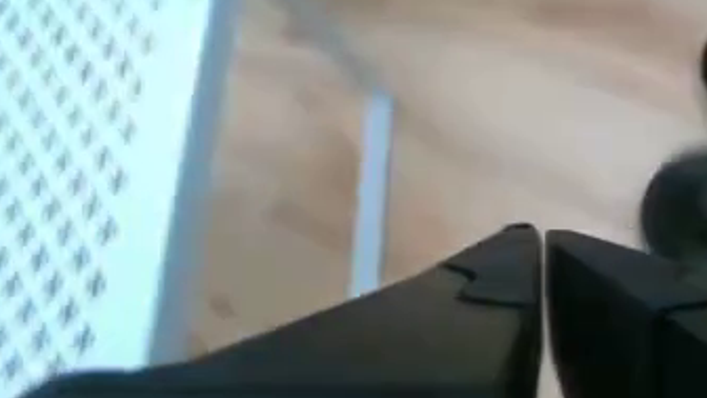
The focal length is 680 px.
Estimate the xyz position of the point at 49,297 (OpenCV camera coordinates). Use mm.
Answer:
(-88, 28, 224)

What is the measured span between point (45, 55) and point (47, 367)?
107mm

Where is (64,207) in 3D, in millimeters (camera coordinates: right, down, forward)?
(-88, 2, 232)

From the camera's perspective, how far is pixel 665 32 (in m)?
0.314

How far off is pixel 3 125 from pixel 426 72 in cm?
19.6

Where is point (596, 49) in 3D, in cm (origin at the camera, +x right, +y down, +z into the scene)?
(12.3, -7.5, 32.7)

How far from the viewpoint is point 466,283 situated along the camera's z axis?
71 millimetres

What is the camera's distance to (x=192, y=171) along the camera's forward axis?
220 mm

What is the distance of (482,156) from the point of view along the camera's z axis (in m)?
0.340

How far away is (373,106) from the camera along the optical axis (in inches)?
14.57

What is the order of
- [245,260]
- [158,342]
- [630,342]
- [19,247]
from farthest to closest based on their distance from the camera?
1. [245,260]
2. [19,247]
3. [158,342]
4. [630,342]

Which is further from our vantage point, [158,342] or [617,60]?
[617,60]

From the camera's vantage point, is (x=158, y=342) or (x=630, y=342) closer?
(x=630, y=342)

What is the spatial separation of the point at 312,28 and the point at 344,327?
0.863 feet

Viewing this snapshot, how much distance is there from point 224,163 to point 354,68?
0.103 metres

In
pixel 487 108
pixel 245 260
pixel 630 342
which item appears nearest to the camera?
pixel 630 342

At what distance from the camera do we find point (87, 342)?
213mm

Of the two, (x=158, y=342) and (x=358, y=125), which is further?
(x=358, y=125)

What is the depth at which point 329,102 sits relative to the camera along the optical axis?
385mm

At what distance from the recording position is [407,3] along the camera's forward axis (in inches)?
15.00

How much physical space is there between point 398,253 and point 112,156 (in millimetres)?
157

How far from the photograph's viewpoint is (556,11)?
13.44 inches

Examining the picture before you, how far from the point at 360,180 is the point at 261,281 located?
0.073 m
